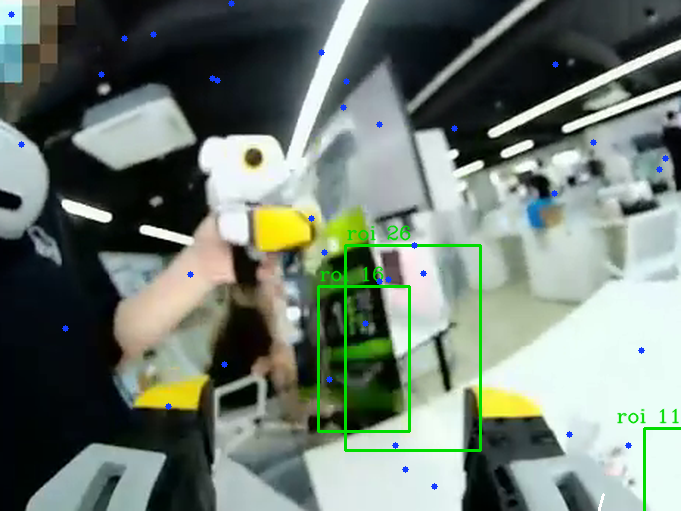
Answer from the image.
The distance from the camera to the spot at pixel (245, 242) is 24 cm.
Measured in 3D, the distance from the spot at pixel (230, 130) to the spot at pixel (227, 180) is 349 cm.
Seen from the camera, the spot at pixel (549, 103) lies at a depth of 388 cm.
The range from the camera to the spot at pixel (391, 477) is 44 cm.
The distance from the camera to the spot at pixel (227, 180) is 28 cm.
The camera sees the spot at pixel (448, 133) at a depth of 495 cm.
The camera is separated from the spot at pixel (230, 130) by 326 cm.
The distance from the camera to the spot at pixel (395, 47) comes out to 257 cm.
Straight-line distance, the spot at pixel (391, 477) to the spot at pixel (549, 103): 559 cm.
